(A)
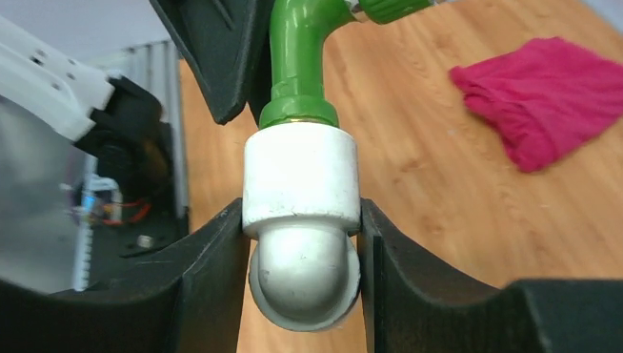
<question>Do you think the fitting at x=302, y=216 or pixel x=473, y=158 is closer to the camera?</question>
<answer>The fitting at x=302, y=216.</answer>
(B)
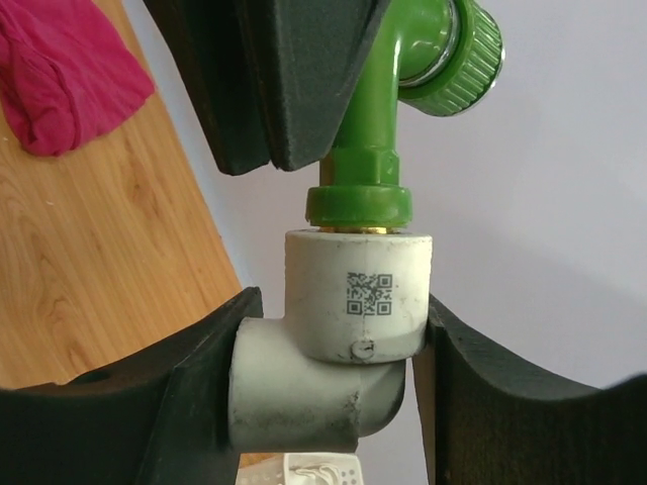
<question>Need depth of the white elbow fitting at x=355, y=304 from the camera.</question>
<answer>Around 100 mm.</answer>
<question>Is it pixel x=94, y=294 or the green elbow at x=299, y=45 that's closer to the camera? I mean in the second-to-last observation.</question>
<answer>Pixel x=94, y=294.</answer>
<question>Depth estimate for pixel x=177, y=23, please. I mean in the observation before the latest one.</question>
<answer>Around 169 mm.</answer>
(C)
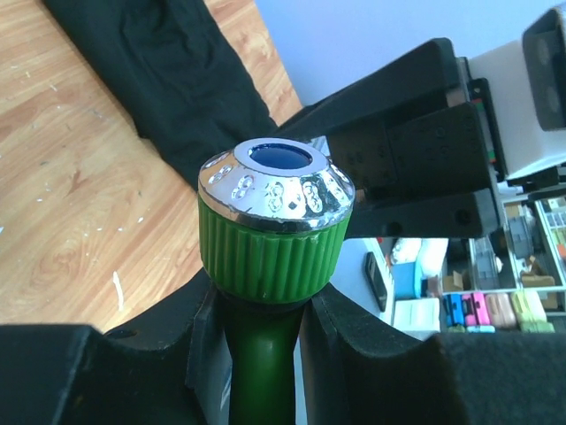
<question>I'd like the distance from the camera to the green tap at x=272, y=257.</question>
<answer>Around 86 mm.</answer>
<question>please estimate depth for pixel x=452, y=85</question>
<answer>Around 174 mm.</answer>
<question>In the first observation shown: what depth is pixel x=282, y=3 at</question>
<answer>Around 148 mm.</answer>
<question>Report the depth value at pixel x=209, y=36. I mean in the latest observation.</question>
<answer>Around 463 mm.</answer>
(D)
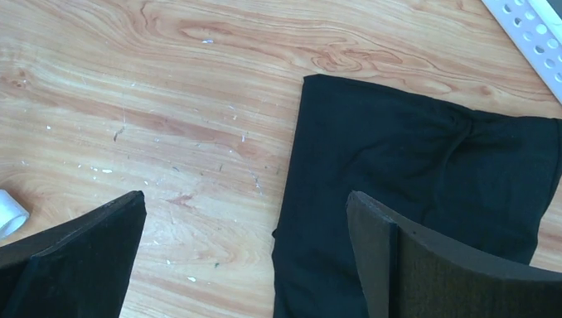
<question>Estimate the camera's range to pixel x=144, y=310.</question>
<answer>Around 311 mm.</answer>
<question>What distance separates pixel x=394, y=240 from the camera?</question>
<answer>Around 102 mm.</answer>
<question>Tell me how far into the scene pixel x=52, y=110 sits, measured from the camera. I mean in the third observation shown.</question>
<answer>Around 302 mm.</answer>
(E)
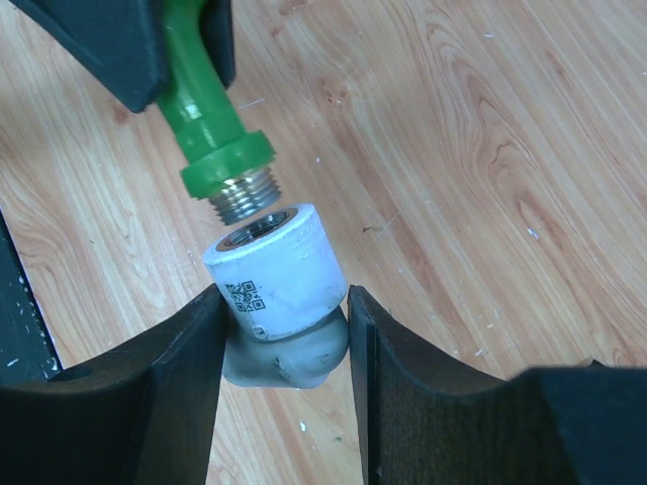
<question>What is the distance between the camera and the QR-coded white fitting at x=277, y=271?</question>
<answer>Around 116 mm.</answer>
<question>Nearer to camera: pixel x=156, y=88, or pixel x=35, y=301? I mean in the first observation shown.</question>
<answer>Pixel x=35, y=301.</answer>
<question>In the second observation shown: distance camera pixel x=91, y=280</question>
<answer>Around 441 mm.</answer>
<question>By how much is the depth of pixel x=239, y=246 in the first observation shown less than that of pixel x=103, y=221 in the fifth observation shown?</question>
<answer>196 mm.</answer>
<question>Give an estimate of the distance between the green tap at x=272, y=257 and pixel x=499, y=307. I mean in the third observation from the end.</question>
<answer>Around 4596 mm.</answer>
